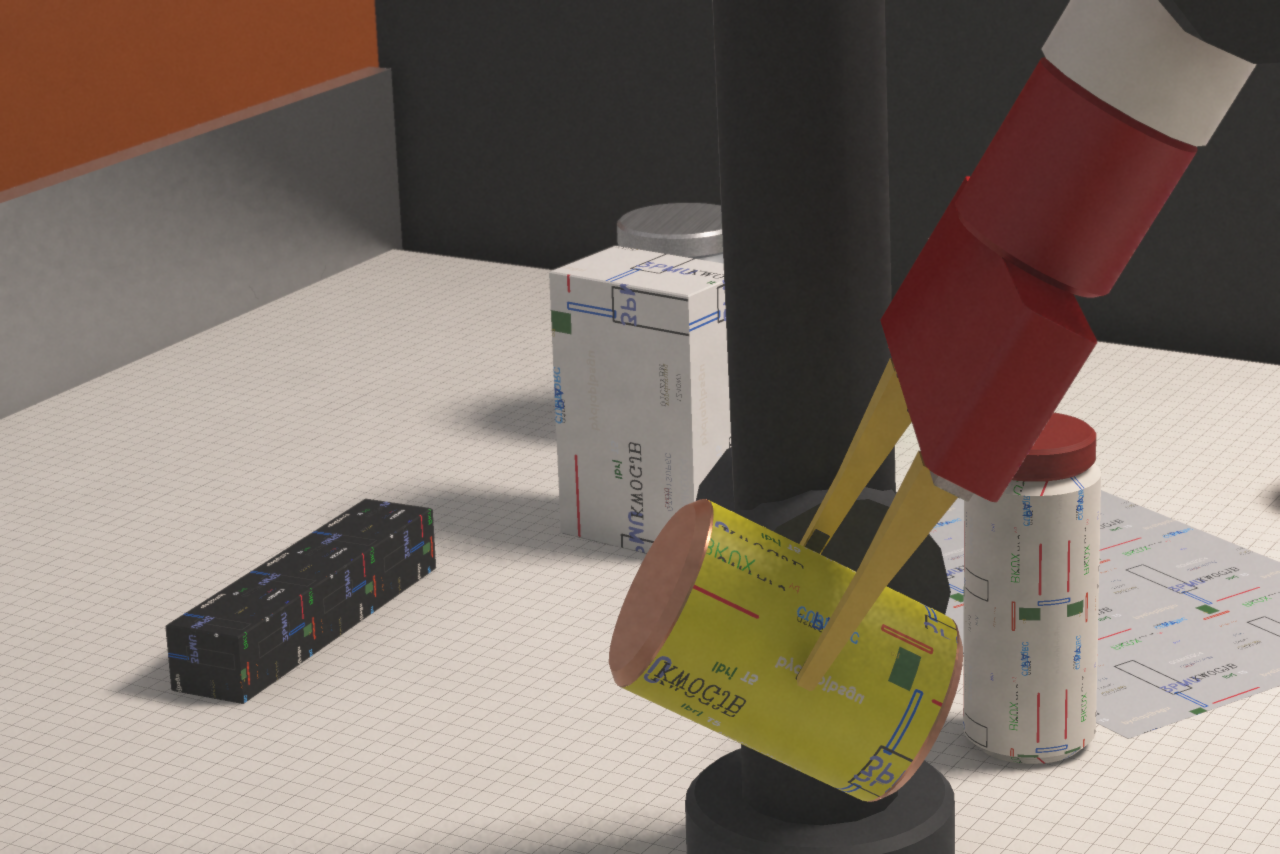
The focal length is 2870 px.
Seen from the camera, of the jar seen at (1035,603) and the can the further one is the jar.
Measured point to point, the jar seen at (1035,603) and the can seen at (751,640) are 0.3 metres apart.
